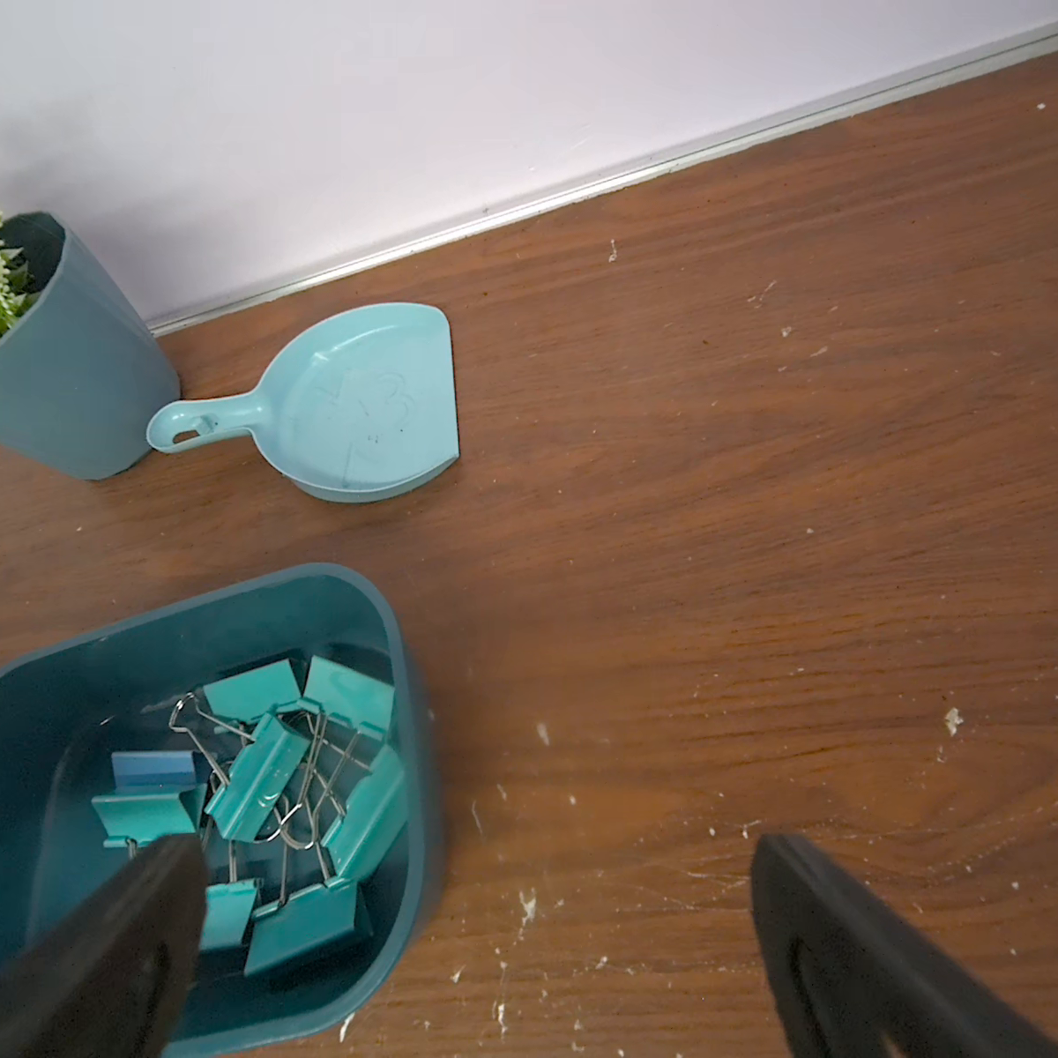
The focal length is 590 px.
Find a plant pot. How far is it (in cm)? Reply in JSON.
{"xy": [64, 391], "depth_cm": 37.3}
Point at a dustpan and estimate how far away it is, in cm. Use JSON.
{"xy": [346, 413], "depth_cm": 40.7}
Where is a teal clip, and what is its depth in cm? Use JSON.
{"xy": [376, 813], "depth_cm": 26.9}
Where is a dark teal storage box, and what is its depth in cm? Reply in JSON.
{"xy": [5, 824], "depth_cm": 31.0}
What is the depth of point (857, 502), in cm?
29.4
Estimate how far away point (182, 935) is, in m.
0.086
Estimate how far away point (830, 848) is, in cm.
23.5
